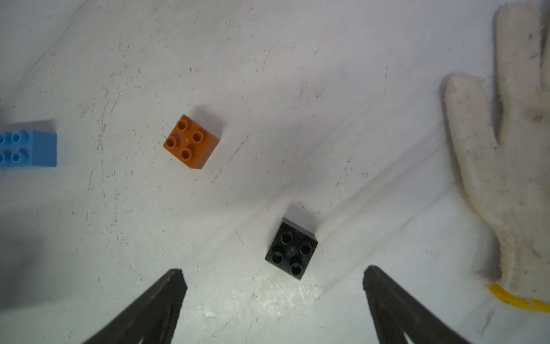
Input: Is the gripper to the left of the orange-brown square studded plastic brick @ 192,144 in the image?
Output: no
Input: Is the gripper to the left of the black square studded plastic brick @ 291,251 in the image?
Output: yes
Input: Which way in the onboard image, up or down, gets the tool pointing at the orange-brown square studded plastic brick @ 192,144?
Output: up
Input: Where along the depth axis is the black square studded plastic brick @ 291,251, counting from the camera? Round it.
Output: around 15 cm
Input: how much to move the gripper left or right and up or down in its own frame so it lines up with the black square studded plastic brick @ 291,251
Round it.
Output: 1 cm to the right and 3 cm down
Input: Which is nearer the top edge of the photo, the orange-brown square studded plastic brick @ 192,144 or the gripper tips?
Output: the orange-brown square studded plastic brick @ 192,144
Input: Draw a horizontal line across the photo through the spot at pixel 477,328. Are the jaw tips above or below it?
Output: above
